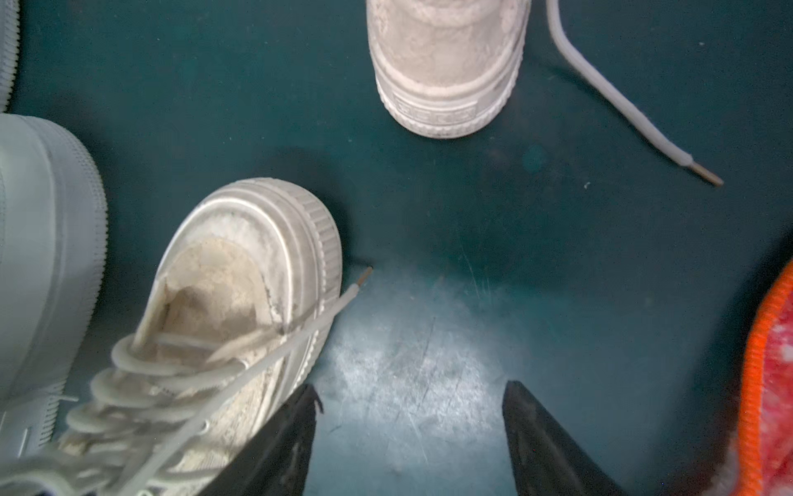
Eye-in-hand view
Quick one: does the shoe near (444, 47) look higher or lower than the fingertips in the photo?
higher
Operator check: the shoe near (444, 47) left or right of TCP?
right
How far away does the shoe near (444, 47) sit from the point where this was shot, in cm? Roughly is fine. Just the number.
11
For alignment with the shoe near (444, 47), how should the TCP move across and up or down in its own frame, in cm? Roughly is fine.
right 2, then up 10
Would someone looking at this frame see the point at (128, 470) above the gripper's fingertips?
no
